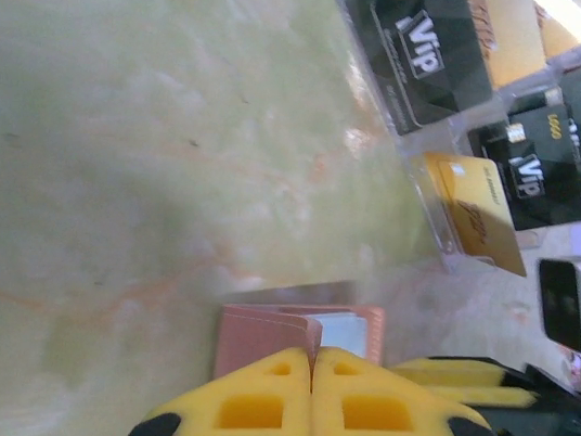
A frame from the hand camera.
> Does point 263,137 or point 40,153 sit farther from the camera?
point 263,137
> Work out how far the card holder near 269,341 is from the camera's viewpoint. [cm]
12.3 cm
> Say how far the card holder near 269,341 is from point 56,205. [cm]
6.9 cm
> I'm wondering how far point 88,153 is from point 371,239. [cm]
14.5 cm
